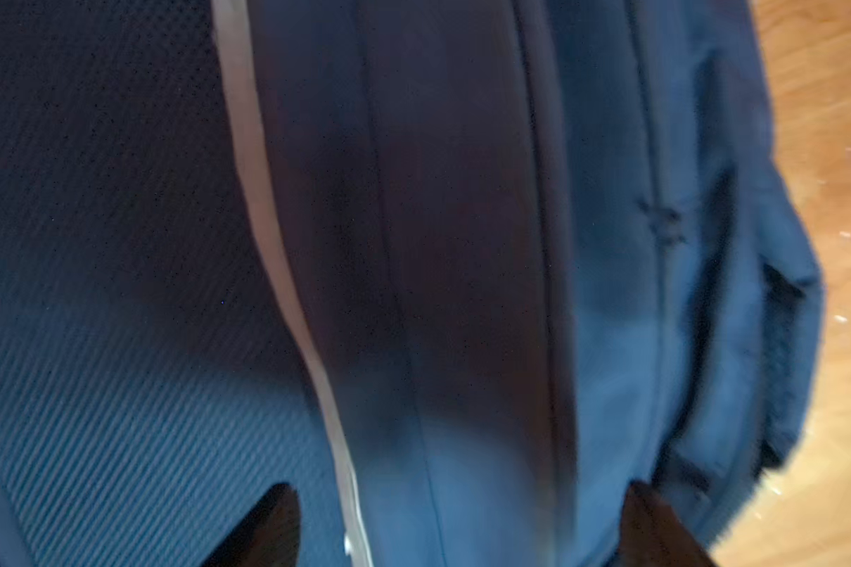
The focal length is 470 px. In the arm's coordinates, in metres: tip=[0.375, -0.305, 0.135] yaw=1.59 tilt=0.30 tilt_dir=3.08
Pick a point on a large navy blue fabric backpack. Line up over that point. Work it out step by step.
Large navy blue fabric backpack: at (91, 368)
Where the gripper would land: (442, 313)
Offset right in the image: about -0.089 m
Offset up in the image: about 0.017 m (measured in the arm's xy plane; from this camera angle, the point appears below the landing spot)
Image right, in the arm's axes = (cos(yaw), sin(yaw)) = (cos(1.59), sin(1.59)) = (-0.019, 1.000)
Image up, in the arm's axes = (-sin(yaw), cos(yaw)) = (-1.000, -0.019)
Move = offset right * image right + offset up * image up = -0.089 * (-0.019, 1.000) + 0.017 * (-1.000, -0.019) = (-0.015, -0.089) m
New position = tip + move = (0.375, -0.305) + (-0.015, -0.089) = (0.360, -0.394) m
Distance to move = sqrt((-0.015)^2 + (-0.089)^2) = 0.090 m
Lined up before the move (within 0.02 m)? 0.090 >= 0.02, so no
